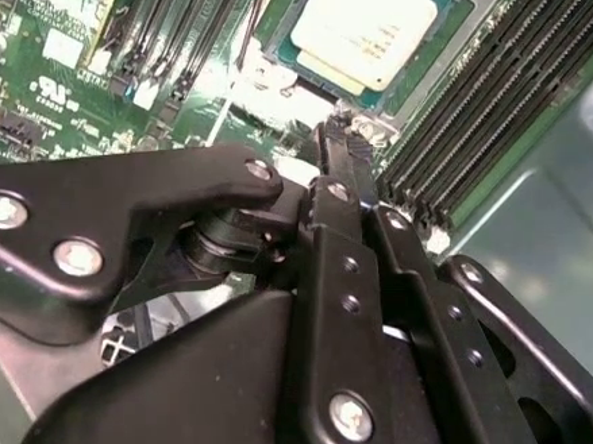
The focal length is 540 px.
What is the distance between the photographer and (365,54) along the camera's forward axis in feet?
0.64

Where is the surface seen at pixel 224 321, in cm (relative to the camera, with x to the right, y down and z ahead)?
(-1.1, 1.5, 8.1)

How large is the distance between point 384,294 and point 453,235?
5.67 inches

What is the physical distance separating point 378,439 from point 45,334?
1.72 inches

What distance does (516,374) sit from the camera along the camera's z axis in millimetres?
109

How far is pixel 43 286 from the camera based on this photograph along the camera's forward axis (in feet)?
0.22

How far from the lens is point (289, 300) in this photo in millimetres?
92

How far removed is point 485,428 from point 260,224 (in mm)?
59

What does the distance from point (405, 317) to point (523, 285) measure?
114 mm

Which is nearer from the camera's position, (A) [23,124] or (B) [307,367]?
(B) [307,367]

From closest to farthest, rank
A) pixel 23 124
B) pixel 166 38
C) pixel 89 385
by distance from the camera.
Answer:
pixel 89 385, pixel 166 38, pixel 23 124

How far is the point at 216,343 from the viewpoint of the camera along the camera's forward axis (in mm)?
76

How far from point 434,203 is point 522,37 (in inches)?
3.02

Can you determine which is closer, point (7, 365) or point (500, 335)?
point (7, 365)

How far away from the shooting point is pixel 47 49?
0.671ft

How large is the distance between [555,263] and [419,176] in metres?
0.07

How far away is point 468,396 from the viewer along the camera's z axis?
0.08m

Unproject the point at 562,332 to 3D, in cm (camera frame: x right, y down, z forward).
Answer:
(8.5, 3.5, 17.3)

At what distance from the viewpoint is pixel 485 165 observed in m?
0.23

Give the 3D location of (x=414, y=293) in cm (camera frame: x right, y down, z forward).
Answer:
(2.2, 1.3, 10.3)

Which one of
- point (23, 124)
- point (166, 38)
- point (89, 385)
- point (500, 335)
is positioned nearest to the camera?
point (89, 385)

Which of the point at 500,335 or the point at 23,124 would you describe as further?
the point at 23,124

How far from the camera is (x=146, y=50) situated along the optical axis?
0.20 meters
